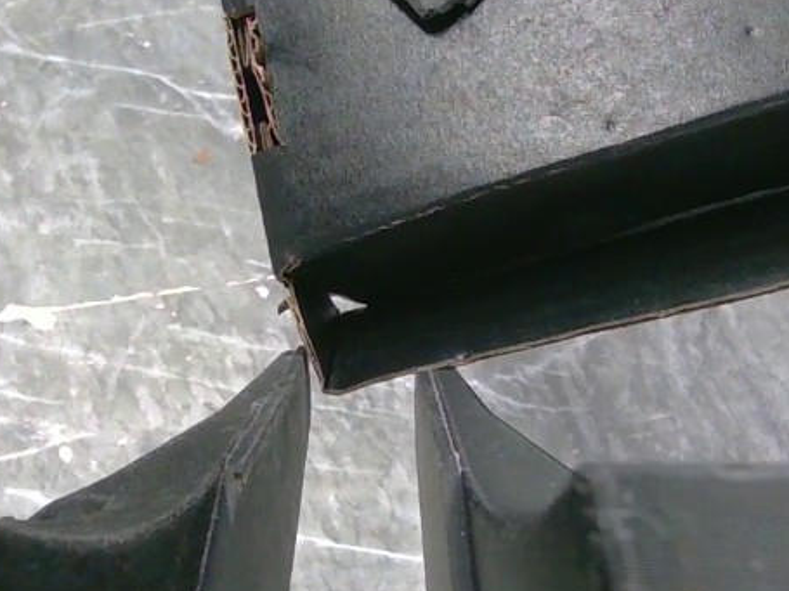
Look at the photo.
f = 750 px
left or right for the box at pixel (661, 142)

Right

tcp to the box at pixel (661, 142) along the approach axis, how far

1.1 centimetres

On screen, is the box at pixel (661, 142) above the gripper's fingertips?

Yes

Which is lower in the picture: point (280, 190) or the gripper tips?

The gripper tips

